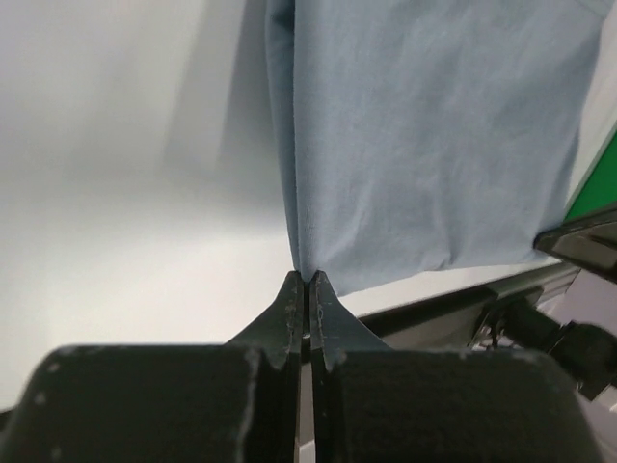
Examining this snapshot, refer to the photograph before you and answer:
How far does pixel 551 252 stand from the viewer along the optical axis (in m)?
0.277

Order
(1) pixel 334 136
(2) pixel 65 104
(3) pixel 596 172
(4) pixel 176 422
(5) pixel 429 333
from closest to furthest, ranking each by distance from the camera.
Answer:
(4) pixel 176 422 < (2) pixel 65 104 < (1) pixel 334 136 < (5) pixel 429 333 < (3) pixel 596 172

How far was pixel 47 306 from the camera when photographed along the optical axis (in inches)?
5.93

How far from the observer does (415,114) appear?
0.207 meters

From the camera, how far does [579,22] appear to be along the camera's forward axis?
0.265 m

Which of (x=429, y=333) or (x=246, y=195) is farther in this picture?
(x=429, y=333)

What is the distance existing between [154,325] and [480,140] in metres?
0.234

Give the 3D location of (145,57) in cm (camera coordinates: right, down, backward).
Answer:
(-5.8, -6.3, -12.9)

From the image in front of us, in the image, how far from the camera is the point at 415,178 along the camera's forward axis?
227 mm

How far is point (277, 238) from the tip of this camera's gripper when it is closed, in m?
0.064

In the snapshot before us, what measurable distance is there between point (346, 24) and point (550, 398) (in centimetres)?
16.4

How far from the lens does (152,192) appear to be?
0.154m

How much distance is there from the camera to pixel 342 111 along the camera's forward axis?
17.1cm

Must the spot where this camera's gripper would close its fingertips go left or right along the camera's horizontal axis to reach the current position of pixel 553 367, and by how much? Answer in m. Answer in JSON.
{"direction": "right", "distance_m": 0.023}

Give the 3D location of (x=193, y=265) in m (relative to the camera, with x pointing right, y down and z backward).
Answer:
(-0.058, 0.015, -0.184)

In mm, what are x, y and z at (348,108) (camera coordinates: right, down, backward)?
(18, -59, -173)

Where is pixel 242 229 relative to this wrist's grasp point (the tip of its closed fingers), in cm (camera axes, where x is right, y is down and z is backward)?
(-3.3, -2.1, -4.2)

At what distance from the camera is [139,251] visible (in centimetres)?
16.3

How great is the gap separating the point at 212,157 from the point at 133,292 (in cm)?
7.3

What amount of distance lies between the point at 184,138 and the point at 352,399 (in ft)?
0.468

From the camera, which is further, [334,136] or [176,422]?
[334,136]

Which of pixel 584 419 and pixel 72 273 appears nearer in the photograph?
pixel 584 419

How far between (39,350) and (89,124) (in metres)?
0.101

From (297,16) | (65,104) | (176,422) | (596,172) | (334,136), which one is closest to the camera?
(176,422)

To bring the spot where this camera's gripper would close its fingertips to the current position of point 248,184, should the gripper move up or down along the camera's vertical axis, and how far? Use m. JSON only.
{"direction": "up", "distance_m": 0.042}

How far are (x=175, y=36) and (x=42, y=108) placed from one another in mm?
51

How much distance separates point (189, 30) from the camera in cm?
13.3
